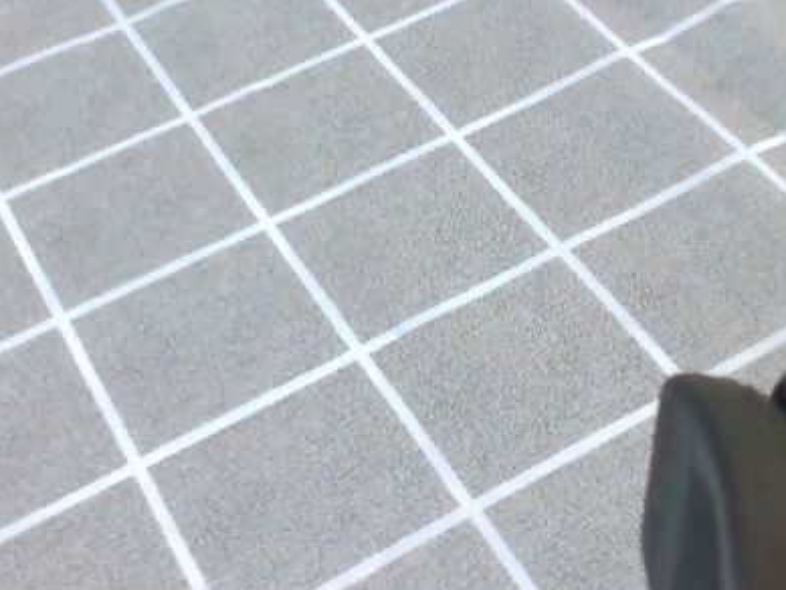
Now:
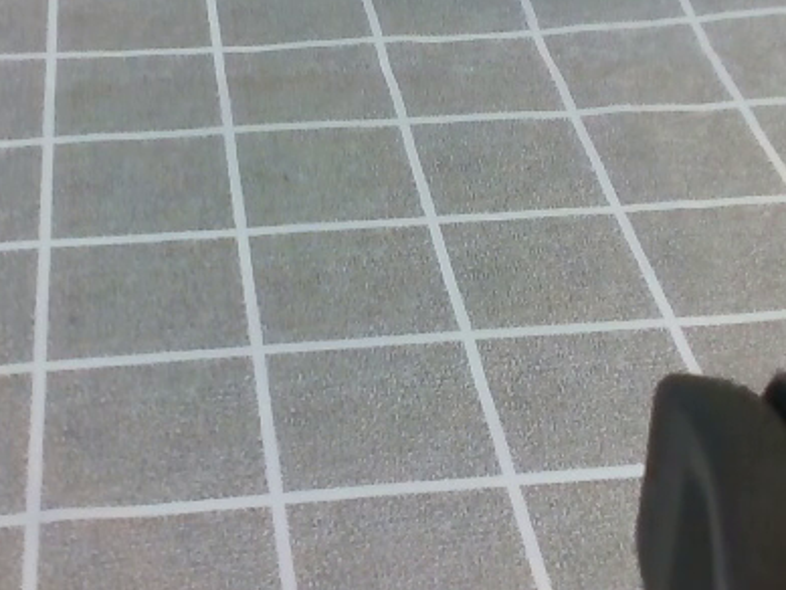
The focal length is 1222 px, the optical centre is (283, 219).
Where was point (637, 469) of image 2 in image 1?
[262, 401]
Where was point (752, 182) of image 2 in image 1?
[317, 39]
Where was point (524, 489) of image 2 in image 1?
[152, 471]
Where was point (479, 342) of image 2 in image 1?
[75, 321]
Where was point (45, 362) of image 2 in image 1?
out of view
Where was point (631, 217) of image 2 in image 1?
[205, 120]
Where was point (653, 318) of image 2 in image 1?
[248, 225]
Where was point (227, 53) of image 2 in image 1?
out of view
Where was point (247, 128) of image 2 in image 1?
out of view
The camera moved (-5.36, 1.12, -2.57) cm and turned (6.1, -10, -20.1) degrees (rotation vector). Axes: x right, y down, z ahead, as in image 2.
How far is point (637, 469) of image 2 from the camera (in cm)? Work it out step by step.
Same point in image 1: (262, 401)
Lens distortion: small
Without the rotation = (262, 401) rotated by (-6.1, 10, 20.1) degrees = (388, 555)
Parallax in x = 388 - 637 = -249 px
Pixels from centre = 388 - 283 = 105 px
Depth = (focal length × move right - pixels from centre × move ahead) / parallax = (1222 × (-5.36) - 105 × (-2.57)) / (-249) = (-6549.92 - (-269.85)) / (-249) = -6280.07 / (-249) = 25.2 cm
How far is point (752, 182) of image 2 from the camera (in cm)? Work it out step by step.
Same point in image 1: (317, 39)
Lens distortion: small
Without the rotation = (317, 39) rotated by (-6.1, 10, 20.1) degrees = (567, 226)
Parallax in x = 567 - 752 = -185 px
Pixels from centre = 567 - 283 = 284 px
Depth = (focal length × move right - pixels from centre × move ahead) / parallax = (1222 × (-5.36) - 284 × (-2.57)) / (-185) = (-6549.92 - (-729.88)) / (-185) = -5820.04 / (-185) = 31.5 cm
